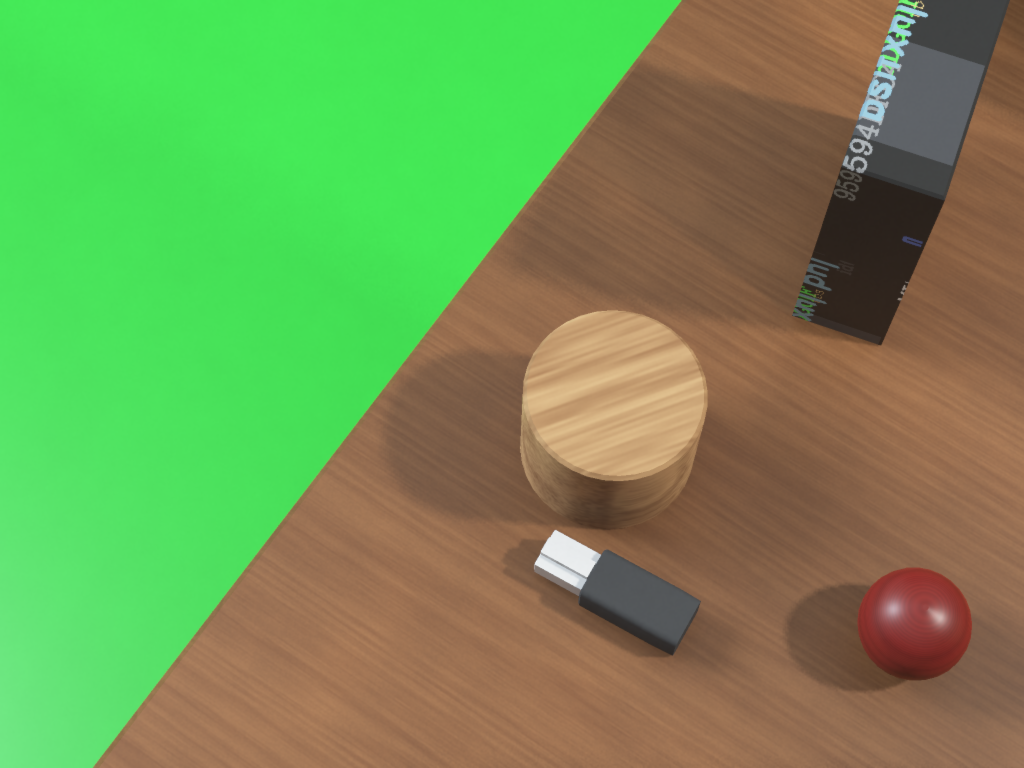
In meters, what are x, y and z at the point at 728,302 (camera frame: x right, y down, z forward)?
(0.064, -0.024, 0.606)

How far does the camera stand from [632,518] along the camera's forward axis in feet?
1.872

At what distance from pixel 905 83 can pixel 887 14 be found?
124mm

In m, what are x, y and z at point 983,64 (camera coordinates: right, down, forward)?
(0.123, -0.084, 0.533)

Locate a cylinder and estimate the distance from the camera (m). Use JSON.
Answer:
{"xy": [611, 418], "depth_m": 0.546}

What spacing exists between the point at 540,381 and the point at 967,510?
5.17 inches

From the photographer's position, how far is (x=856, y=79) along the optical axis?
2.089 ft

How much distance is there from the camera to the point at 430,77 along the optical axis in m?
1.710

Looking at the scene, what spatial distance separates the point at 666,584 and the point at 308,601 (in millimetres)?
100

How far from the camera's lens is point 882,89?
529 mm

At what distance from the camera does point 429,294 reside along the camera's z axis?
163.1 centimetres

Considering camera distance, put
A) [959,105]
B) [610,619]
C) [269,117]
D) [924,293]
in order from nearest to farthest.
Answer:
[959,105] < [610,619] < [924,293] < [269,117]

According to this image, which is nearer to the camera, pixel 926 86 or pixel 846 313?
pixel 926 86

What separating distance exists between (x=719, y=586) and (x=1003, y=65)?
0.644ft

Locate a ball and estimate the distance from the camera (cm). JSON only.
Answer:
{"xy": [914, 624], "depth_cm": 53.7}

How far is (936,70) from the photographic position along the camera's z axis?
532mm

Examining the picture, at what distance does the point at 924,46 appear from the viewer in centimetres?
53.4

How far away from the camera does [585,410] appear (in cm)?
54.7
